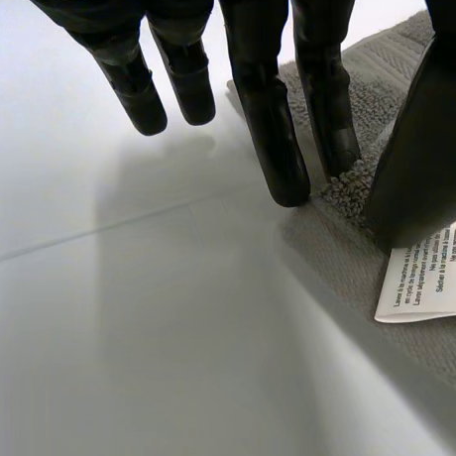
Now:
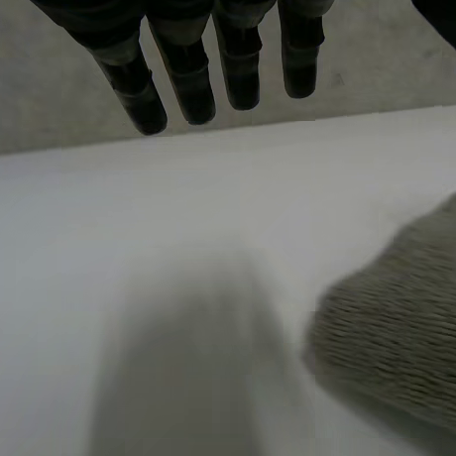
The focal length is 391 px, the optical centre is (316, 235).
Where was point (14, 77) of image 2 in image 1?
out of view
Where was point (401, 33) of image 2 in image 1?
out of view
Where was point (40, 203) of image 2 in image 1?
out of view
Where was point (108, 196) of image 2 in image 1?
out of view
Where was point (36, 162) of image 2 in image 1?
out of view
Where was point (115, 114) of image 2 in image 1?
out of view
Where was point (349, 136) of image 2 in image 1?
out of view
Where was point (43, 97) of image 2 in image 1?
out of view
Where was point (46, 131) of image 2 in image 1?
out of view
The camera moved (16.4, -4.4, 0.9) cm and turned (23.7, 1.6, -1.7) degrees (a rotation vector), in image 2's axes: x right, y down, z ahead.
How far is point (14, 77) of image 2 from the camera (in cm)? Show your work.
Match in image 1: out of view, so can't triangulate
Estimated depth ~ 55.2 cm
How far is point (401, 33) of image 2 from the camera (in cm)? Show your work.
Match in image 1: out of view, so can't triangulate
Estimated depth ~ 74.2 cm
